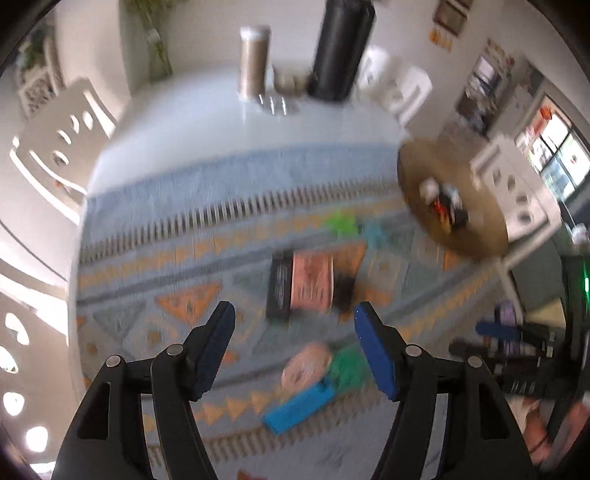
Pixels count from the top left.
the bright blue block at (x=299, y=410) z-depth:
18 centimeters
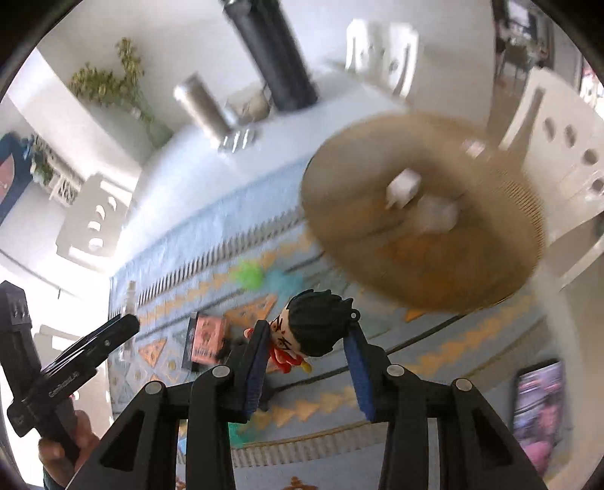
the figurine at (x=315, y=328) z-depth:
10 centimeters
